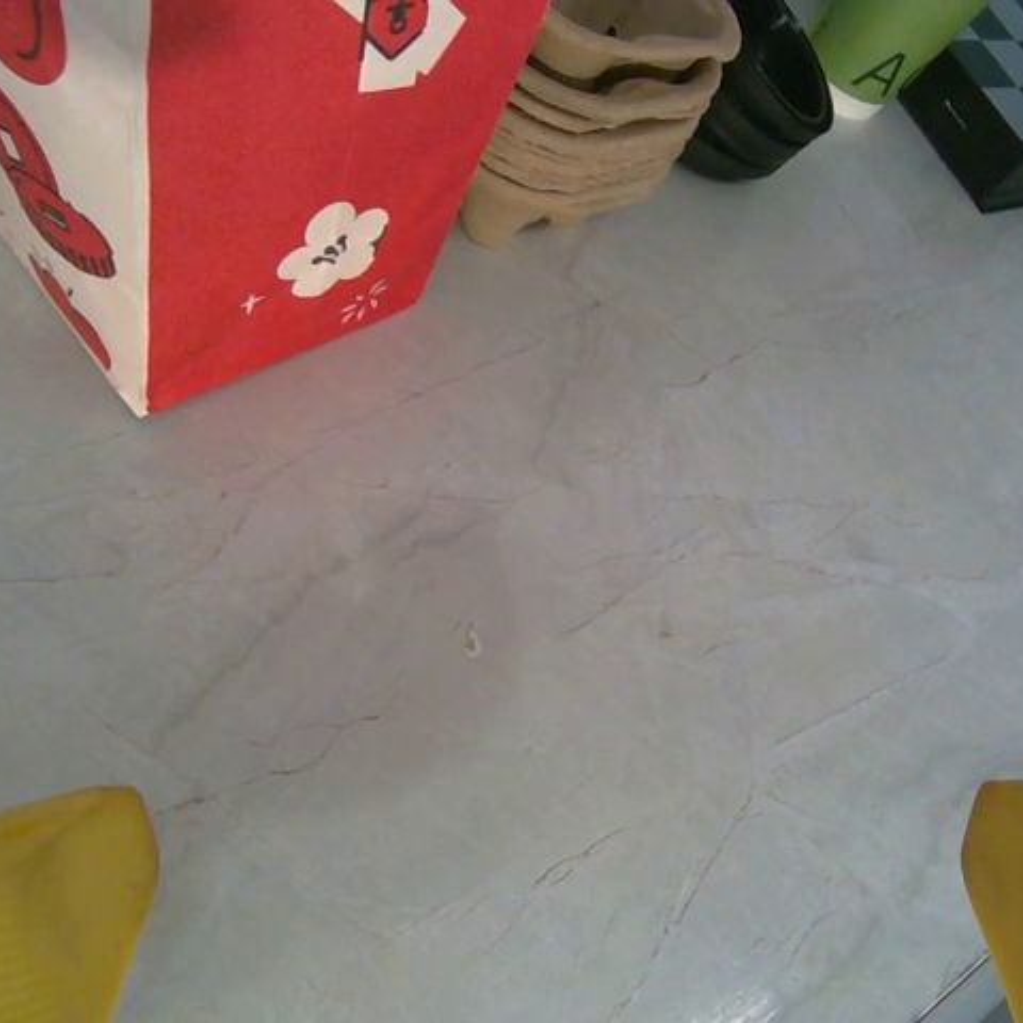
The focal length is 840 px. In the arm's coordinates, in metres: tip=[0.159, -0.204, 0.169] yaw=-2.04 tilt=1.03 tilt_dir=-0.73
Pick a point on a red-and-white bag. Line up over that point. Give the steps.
Red-and-white bag: pixel (224, 180)
Spot straight below the gripper: (322, 924)
Gap right in the image ≈ -0.057 m
Gap up in the image ≈ 0.148 m
Image right, in the arm's axes = (cos(yaw), sin(yaw)) = (cos(-2.04), sin(-2.04)) = (-0.452, -0.892)
Image up, in the arm's axes = (-sin(yaw), cos(yaw)) = (0.892, -0.452)
Move = gap right · image right + gap up · image up = -0.057 · (-0.452, -0.892) + 0.148 · (0.892, -0.452) = (0.158, -0.016) m
Target = tip + move = (0.159, -0.204) + (0.158, -0.016) = (0.317, -0.220) m
Length of the move = √(0.158² + (-0.016)²) = 0.159 m
Lined up to begin with (within 0.02 m)? 0.159 ≥ 0.02, so no
